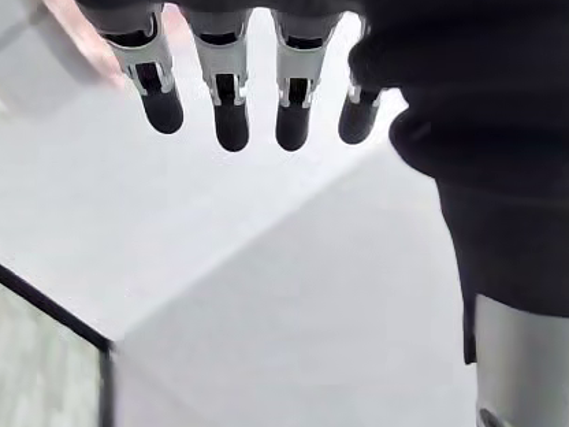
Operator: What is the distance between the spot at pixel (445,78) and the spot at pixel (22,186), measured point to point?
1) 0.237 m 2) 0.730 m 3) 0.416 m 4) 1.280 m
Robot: 4)
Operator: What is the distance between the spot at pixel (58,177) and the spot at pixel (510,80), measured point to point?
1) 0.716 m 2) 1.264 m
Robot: 2)
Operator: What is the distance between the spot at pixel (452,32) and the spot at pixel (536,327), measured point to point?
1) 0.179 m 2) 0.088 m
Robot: 2)
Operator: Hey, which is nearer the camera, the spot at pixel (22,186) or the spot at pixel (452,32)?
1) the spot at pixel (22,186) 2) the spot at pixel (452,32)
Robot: 2)
